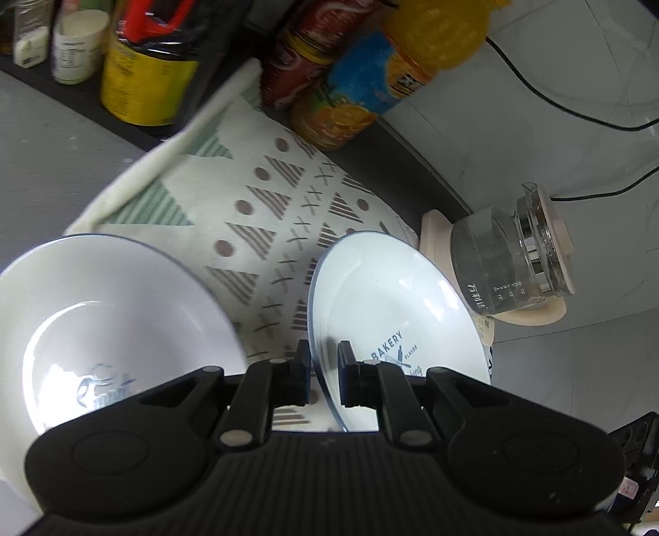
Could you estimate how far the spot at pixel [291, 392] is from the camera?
10.3 cm
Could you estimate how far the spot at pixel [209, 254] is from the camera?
23.7 cm
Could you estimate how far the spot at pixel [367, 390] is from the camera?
10.5 cm
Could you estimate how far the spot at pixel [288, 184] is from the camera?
30.6 cm
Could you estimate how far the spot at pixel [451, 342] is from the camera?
22.3 cm
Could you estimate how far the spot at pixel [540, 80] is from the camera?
24.4 cm
